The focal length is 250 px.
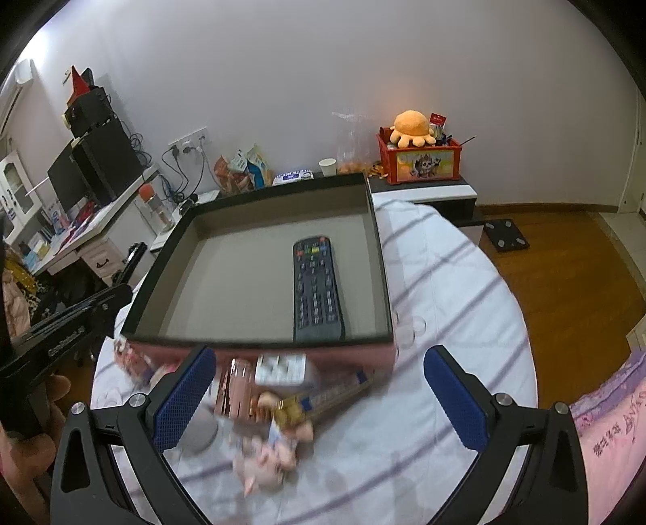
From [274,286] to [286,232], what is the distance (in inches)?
3.69

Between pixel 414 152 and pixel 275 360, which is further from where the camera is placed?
pixel 414 152

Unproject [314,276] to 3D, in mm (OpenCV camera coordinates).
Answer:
(-4, -1, 258)

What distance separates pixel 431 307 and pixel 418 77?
3.581 feet

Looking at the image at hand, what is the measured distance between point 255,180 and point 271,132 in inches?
9.64

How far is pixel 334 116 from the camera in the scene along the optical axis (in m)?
0.854

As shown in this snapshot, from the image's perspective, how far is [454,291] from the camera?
22.5 cm

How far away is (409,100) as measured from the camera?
0.846 meters

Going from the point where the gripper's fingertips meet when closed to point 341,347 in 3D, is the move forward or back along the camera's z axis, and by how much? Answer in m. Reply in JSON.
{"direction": "forward", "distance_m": 0.039}

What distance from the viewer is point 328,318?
0.218 meters

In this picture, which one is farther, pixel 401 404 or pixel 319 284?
pixel 319 284

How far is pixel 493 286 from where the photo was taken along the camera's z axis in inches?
8.52

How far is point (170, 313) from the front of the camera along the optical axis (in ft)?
0.947

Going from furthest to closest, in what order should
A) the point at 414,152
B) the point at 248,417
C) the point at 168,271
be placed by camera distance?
the point at 414,152 → the point at 168,271 → the point at 248,417

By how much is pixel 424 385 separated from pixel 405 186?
3.012ft

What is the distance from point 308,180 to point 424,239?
0.171 metres

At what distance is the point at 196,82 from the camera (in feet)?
2.505

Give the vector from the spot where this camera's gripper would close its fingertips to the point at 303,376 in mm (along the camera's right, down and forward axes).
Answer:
(-11, 32, 33)

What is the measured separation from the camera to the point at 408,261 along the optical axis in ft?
0.866

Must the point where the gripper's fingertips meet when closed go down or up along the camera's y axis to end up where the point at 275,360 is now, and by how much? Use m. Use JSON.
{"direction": "down", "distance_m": 0.025}

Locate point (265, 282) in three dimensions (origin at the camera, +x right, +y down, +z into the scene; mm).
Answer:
(-62, 7, 287)

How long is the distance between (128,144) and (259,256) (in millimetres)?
1214

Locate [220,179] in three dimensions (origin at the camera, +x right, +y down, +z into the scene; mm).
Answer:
(-463, -464, 1051)

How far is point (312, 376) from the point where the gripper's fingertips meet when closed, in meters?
0.059

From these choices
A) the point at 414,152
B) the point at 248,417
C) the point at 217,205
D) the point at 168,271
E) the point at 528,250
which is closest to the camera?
the point at 248,417

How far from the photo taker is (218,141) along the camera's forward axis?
100.4 centimetres

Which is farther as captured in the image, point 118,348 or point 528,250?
point 528,250
